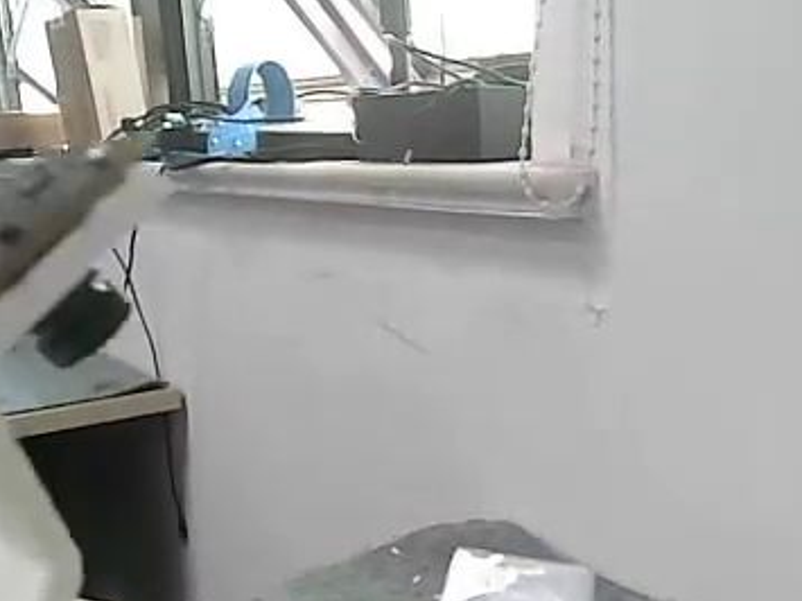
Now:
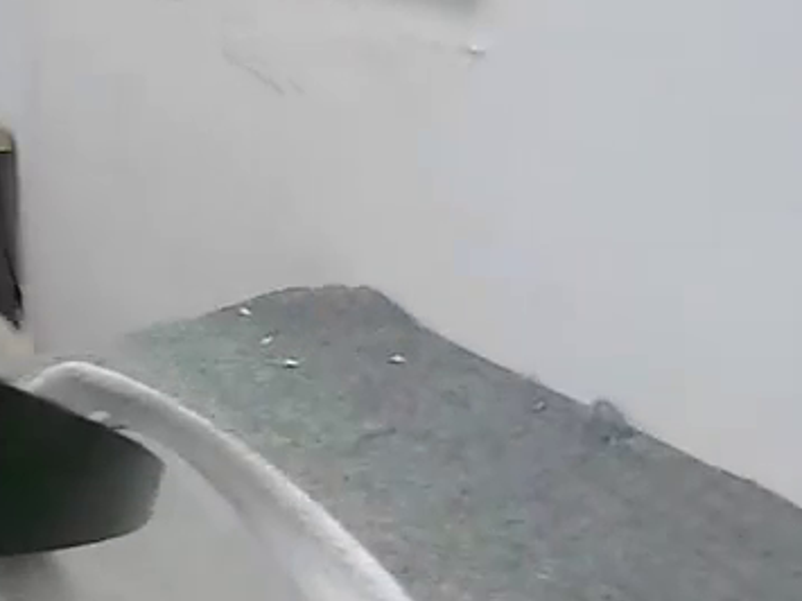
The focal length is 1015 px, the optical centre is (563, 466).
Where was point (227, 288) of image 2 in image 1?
[375, 525]
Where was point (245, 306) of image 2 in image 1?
[395, 545]
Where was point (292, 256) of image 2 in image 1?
[435, 494]
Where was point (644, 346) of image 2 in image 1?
[778, 569]
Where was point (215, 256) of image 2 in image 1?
[365, 496]
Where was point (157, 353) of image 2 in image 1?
[318, 600]
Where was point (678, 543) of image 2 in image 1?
out of view
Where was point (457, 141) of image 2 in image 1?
[584, 386]
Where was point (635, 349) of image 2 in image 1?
[769, 572]
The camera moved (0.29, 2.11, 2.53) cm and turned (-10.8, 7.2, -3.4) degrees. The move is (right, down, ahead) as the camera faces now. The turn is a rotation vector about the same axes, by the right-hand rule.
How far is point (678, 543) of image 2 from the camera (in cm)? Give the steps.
Same point in image 1: out of view, so can't triangulate
Depth by eye ≈ 51.0 cm
